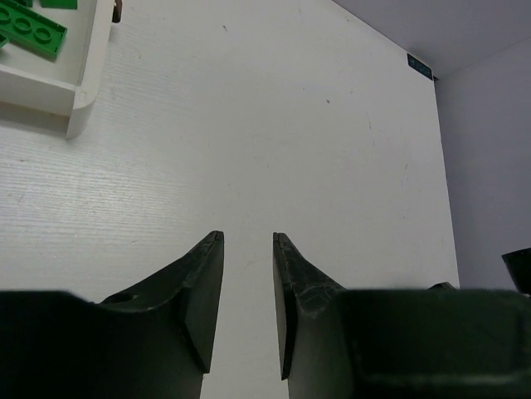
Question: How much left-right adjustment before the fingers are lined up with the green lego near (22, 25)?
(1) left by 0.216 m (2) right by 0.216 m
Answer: 1

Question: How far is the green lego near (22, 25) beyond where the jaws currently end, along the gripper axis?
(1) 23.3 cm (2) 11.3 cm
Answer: 1

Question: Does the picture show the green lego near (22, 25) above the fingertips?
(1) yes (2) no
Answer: 1

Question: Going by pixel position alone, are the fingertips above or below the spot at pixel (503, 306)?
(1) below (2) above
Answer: 2

